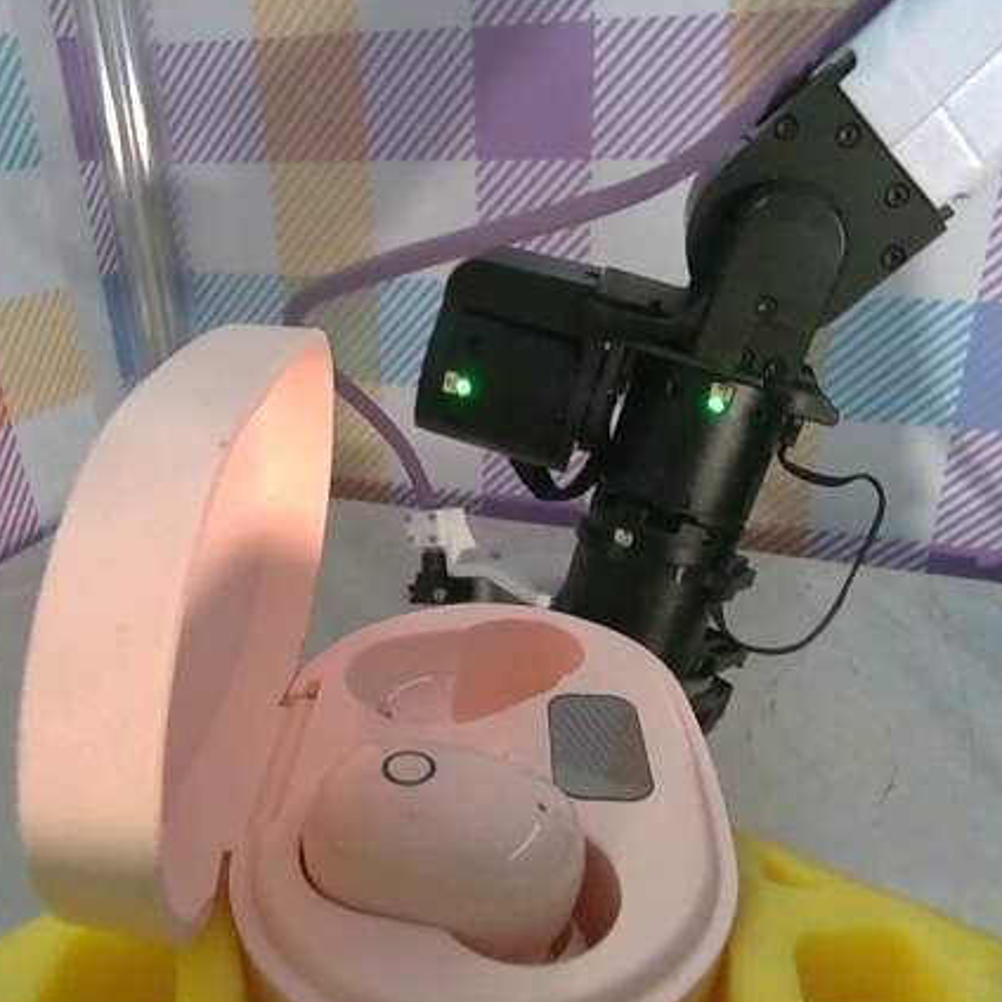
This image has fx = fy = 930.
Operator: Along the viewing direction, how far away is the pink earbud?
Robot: About 6.5 cm
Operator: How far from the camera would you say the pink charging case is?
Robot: About 5.0 cm
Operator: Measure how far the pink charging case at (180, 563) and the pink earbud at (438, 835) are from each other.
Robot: About 2.8 cm
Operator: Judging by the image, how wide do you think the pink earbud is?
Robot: About 1.3 cm
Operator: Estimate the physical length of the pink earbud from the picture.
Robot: About 2.0 cm
